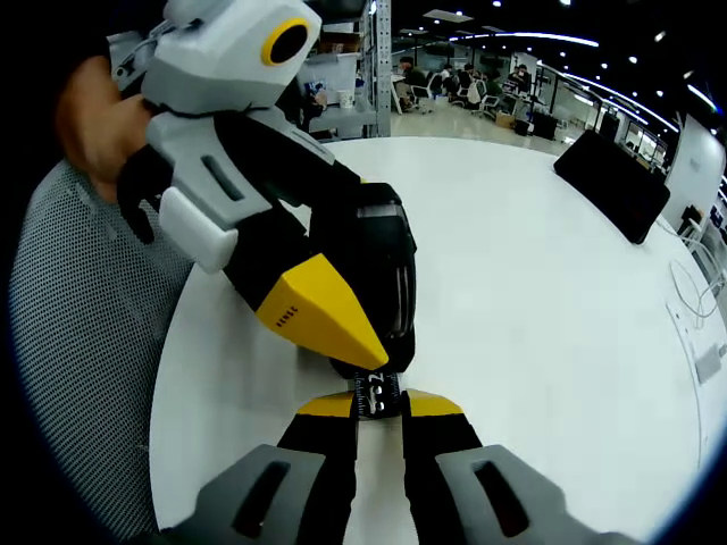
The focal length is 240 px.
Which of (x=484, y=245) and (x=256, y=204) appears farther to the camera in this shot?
(x=484, y=245)

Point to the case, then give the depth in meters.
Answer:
(381, 278), 0.087 meters

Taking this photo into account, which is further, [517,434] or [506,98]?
[506,98]

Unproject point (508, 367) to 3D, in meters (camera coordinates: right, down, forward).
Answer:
(0.086, 0.056, 0.128)

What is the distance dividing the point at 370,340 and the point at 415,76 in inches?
189.39

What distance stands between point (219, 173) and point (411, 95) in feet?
15.154

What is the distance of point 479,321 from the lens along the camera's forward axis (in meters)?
0.151

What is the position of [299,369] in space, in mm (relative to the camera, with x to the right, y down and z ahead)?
(-44, 55, 135)

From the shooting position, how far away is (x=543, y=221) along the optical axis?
226 millimetres

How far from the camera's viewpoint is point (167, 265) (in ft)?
0.592

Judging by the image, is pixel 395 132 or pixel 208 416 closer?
pixel 208 416

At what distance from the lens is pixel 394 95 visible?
3.315m

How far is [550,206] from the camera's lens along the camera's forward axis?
250 millimetres

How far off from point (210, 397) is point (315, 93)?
1.076 m

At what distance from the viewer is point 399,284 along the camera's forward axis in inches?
3.49

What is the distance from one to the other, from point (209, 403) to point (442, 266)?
7.76 inches

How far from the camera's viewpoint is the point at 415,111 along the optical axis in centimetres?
348.5

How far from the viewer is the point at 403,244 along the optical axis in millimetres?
88

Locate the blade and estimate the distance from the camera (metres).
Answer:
(374, 393), 0.112 metres
